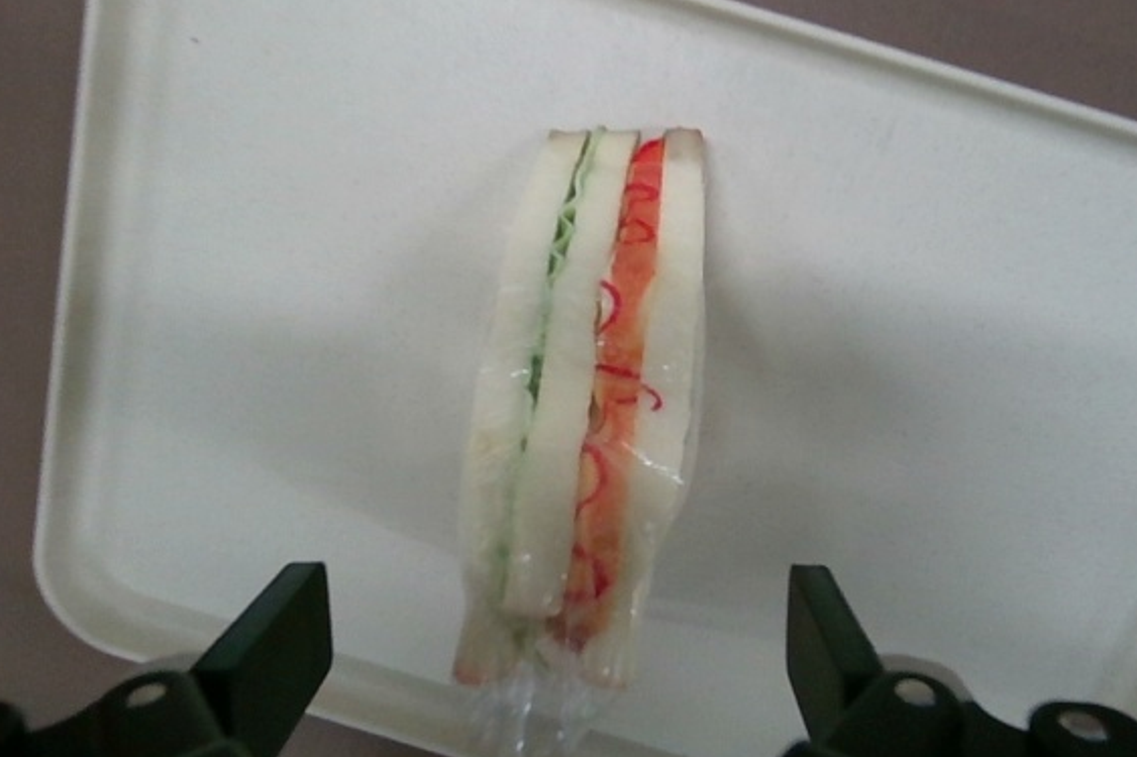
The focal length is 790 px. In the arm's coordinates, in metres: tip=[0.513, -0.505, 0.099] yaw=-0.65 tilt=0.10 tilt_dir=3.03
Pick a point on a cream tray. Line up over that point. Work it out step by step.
Cream tray: pixel (277, 235)
Where the gripper would land: (565, 576)
Error right in the picture ~ -0.104 m
Error up in the picture ~ 0.063 m
Picture right, in the arm's axes = (cos(yaw), sin(yaw)) = (cos(-0.65), sin(-0.65)) = (0.796, -0.605)
Picture up, in the arm's axes = (-sin(yaw), cos(yaw)) = (0.605, 0.796)
Move = error right * picture right + error up * picture up = -0.104 * (0.796, -0.605) + 0.063 * (0.605, 0.796) = (-0.045, 0.113) m
Target = tip + move = (0.513, -0.505) + (-0.045, 0.113) = (0.468, -0.392) m
Distance to move = sqrt((-0.045)**2 + 0.113**2) = 0.122 m
Lined up to begin with (within 0.02 m)? 0.122 >= 0.02, so no
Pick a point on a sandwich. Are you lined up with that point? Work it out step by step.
Sandwich: pixel (588, 416)
Where the gripper would land: (565, 576)
Error right in the picture ~ 0.003 m
Error up in the picture ~ 0.029 m
Picture right, in the arm's axes = (cos(yaw), sin(yaw)) = (cos(-0.65), sin(-0.65)) = (0.796, -0.605)
Picture up, in the arm's axes = (-sin(yaw), cos(yaw)) = (0.605, 0.796)
Move = error right * picture right + error up * picture up = 0.003 * (0.796, -0.605) + 0.029 * (0.605, 0.796) = (0.020, 0.021) m
Target = tip + move = (0.513, -0.505) + (0.020, 0.021) = (0.533, -0.484) m
Distance to move = sqrt(0.020**2 + 0.021**2) = 0.029 m
Lined up (within 0.02 m)? 0.029 >= 0.02, so no
